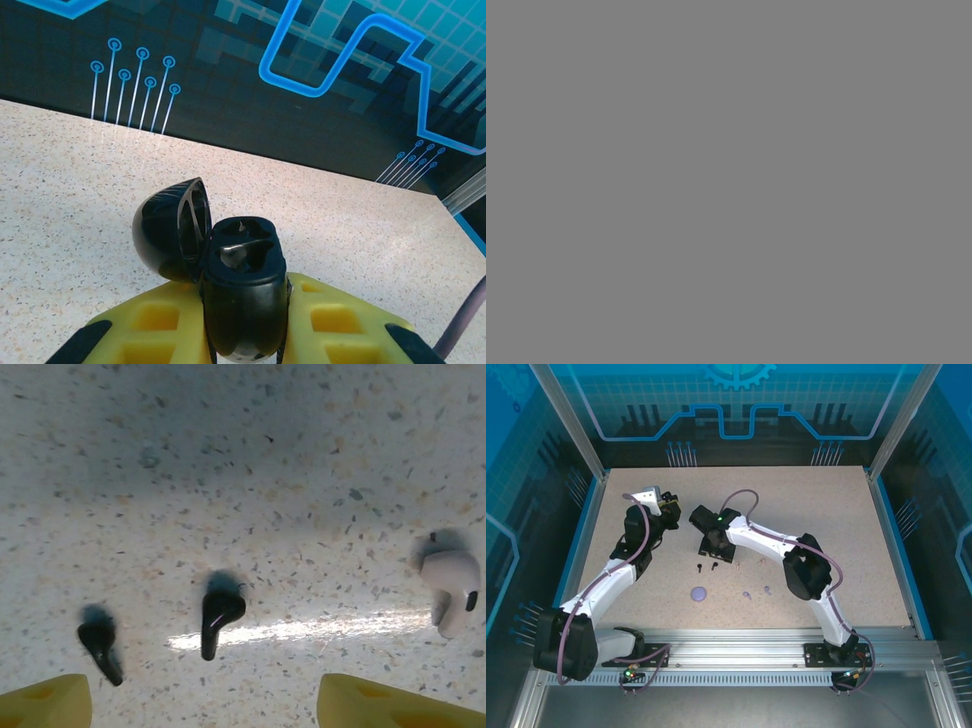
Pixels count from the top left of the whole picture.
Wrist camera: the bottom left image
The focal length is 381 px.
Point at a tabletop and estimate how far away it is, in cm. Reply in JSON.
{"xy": [177, 433], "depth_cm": 13.2}
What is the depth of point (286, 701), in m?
0.157
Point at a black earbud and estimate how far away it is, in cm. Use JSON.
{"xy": [219, 615], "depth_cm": 13.8}
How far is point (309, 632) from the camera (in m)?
0.145
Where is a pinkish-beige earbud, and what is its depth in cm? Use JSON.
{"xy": [450, 587], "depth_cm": 12.0}
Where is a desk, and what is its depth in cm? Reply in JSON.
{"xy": [303, 629], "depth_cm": 14.5}
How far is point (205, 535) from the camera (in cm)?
14.1
